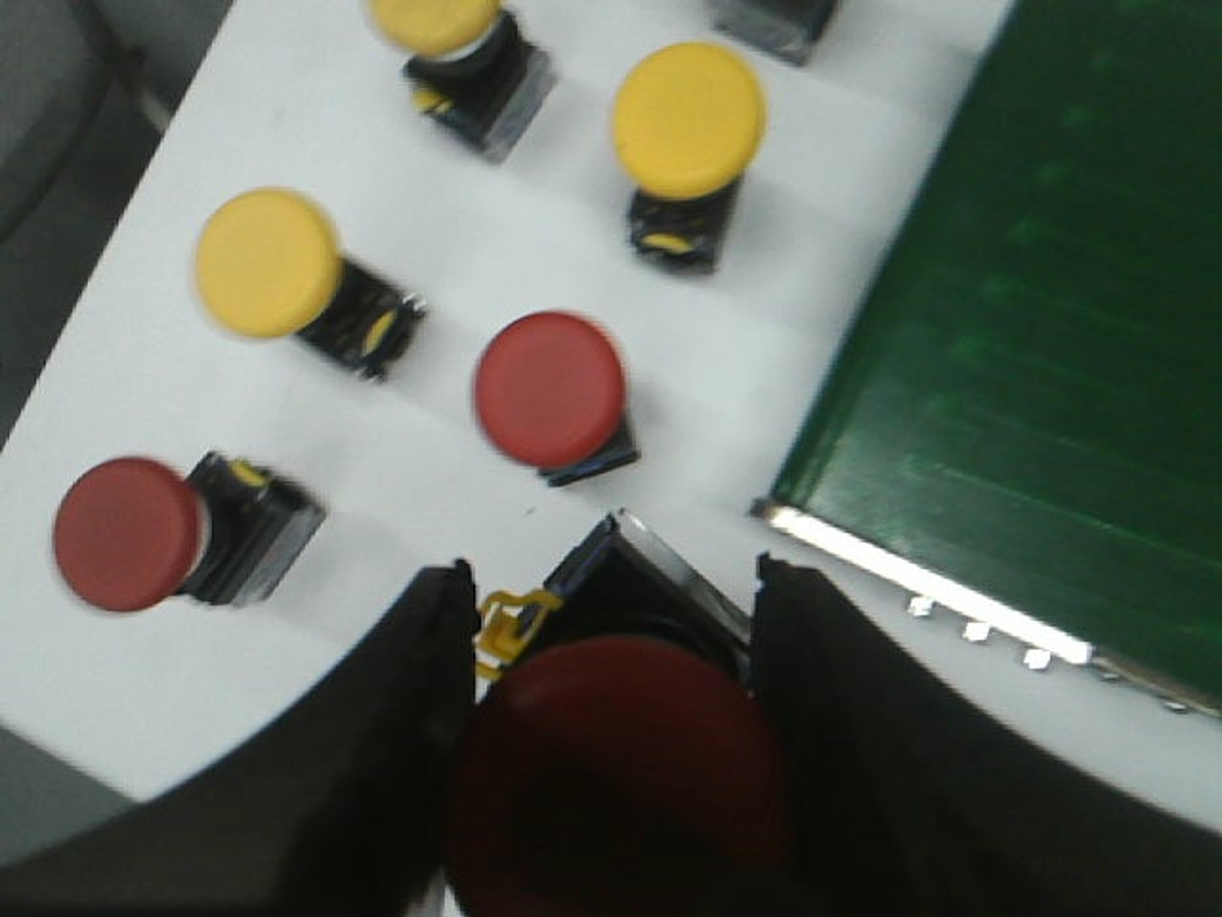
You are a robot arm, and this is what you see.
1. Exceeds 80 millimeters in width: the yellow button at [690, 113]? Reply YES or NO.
NO.
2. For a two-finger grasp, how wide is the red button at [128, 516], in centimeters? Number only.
3.7
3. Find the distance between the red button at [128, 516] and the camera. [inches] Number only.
9.3
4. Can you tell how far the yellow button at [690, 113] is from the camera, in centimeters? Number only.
23.0
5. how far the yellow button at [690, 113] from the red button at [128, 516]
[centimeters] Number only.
17.1
